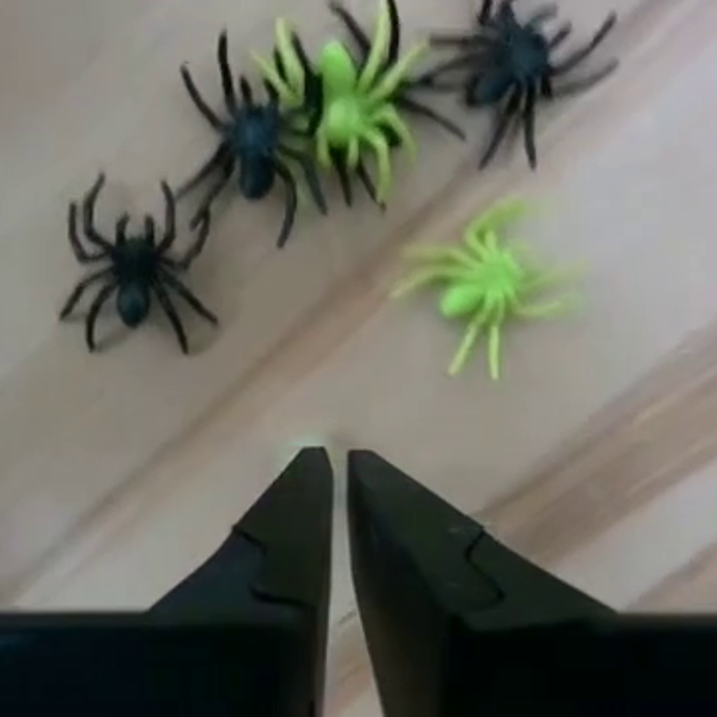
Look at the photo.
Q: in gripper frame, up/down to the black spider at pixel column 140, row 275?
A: 31 mm up
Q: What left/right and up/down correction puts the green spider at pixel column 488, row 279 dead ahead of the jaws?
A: 29 mm to the right, 29 mm up
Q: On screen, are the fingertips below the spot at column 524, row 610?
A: no
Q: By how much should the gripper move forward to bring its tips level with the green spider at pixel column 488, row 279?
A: roughly 24 mm
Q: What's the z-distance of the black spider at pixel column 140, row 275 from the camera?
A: roughly 116 mm
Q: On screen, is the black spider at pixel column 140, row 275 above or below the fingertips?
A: above
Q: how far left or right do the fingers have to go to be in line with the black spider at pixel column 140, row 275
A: 35 mm to the left
